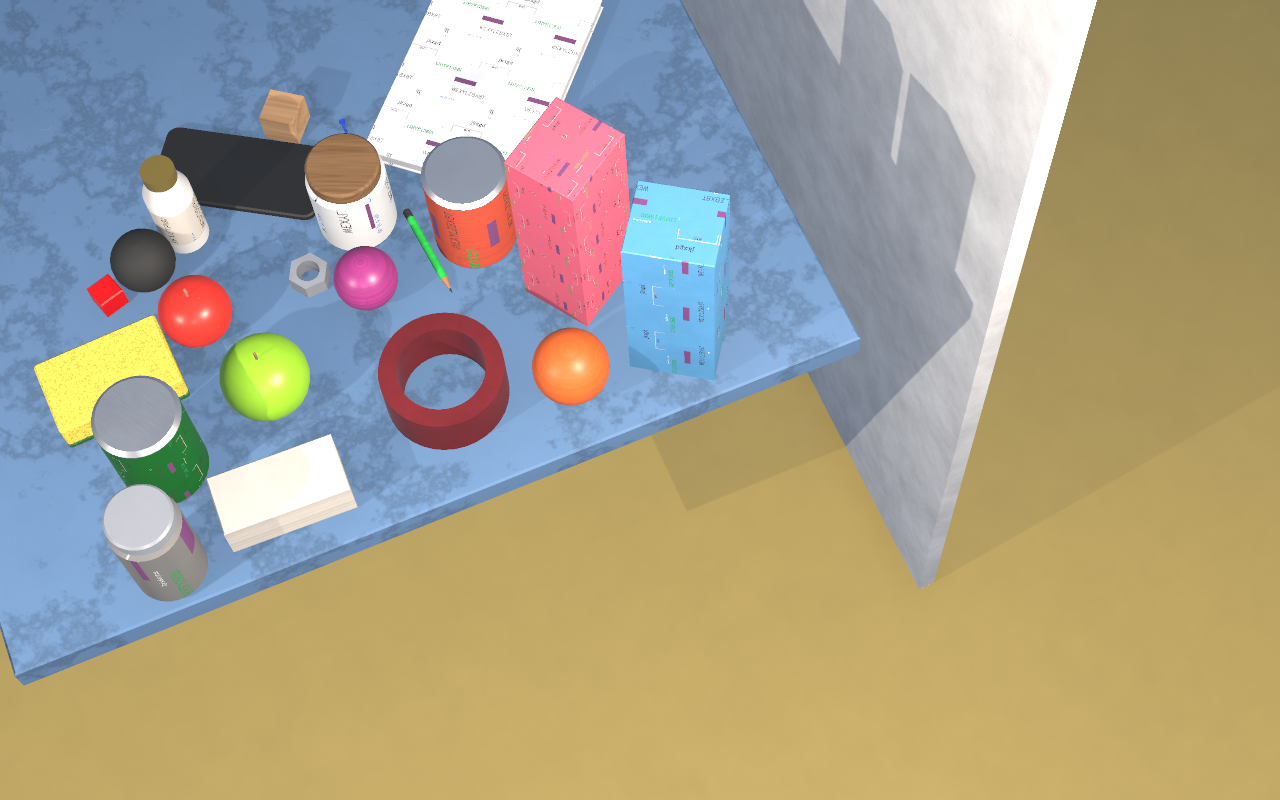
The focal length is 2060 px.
* **camera range to the can @ [150, 436]:** 1.66 metres
* **distance from camera to the cube @ [107, 295]:** 1.82 metres
* **distance from camera to the ball @ [570, 366]:** 1.73 metres
* **the box @ [570, 209] depth (from camera):** 1.63 metres
* **the surface at [1259, 566] depth from viewpoint:** 2.50 metres
* **further back: the surface at [1017, 444] or the surface at [128, 558]:** The surface at [1017, 444]
* **sensor-to-surface at [591, 143] distance:** 1.64 metres
* **the surface at [167, 326] distance to camera:** 1.78 metres
